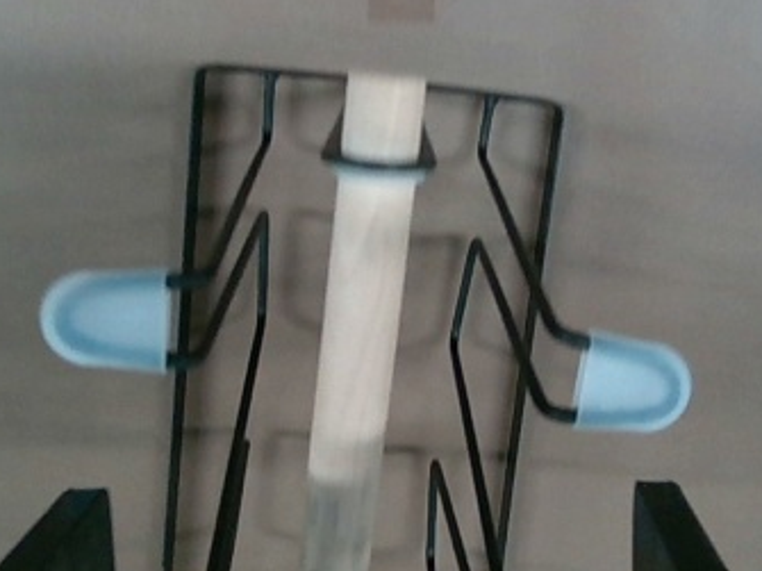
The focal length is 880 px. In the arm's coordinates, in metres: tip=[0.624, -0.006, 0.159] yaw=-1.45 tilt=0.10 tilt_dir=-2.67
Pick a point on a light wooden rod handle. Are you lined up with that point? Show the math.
Light wooden rod handle: pixel (346, 365)
Where the gripper would land: (381, 405)
Gap right in the picture ≈ -0.008 m
Gap up in the picture ≈ 0.011 m
Picture right, in the arm's axes = (cos(yaw), sin(yaw)) = (cos(-1.45), sin(-1.45)) = (0.121, -0.993)
Picture up, in the arm's axes = (-sin(yaw), cos(yaw)) = (0.993, 0.121)
Move = gap right × picture right + gap up × picture up = -0.008 × (0.121, -0.993) + 0.011 × (0.993, 0.121) = (0.010, 0.009) m
New position = tip + move = (0.624, -0.006) + (0.010, 0.009) = (0.634, 0.003) m
Length of the move = √(0.010² + 0.009²) = 0.013 m
Lined up (within 0.02 m)? 0.013 < 0.02, so yes
